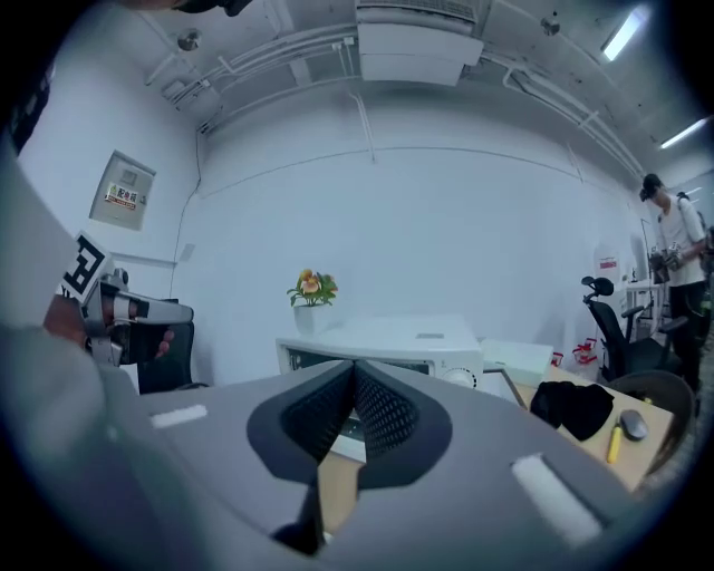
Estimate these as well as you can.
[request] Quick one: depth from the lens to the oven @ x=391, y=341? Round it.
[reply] 0.29 meters
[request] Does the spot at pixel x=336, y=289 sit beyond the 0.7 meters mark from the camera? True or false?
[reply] false
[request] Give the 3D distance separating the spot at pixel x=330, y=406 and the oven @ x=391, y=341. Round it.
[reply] 0.22 meters
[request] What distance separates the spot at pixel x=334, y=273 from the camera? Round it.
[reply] 1.03 meters
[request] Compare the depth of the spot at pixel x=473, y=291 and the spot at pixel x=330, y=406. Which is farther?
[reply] the spot at pixel x=473, y=291
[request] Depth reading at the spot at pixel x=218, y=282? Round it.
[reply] 1.15 meters
